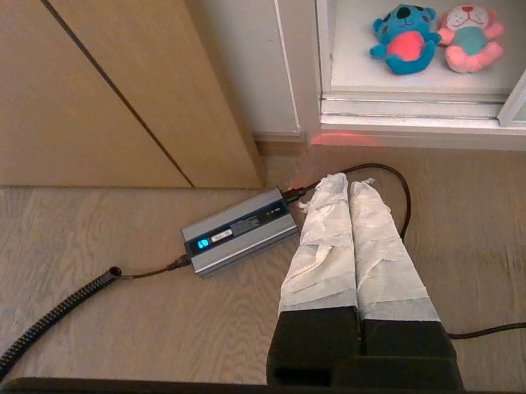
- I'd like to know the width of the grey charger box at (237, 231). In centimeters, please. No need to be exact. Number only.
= 11
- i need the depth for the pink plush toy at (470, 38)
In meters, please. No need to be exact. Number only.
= 0.79
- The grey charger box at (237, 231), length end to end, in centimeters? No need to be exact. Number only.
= 23
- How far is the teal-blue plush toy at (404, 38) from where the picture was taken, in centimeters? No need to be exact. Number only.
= 79
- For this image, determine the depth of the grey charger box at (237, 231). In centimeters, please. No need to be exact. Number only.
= 75
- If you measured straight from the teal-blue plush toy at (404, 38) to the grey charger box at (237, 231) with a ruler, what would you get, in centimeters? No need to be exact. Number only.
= 56
